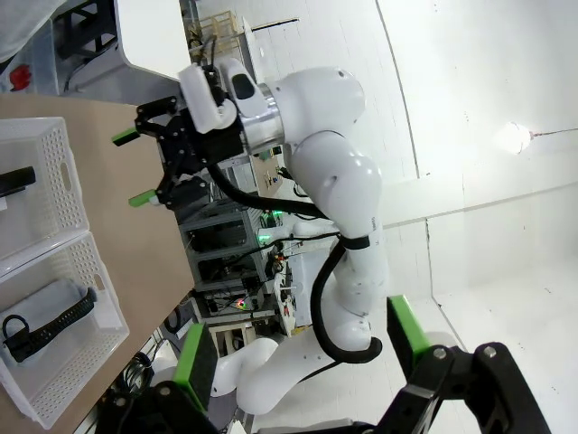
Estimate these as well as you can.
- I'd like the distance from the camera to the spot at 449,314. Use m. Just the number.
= 4.026
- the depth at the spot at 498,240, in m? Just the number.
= 4.180
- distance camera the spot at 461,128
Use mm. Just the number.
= 3870
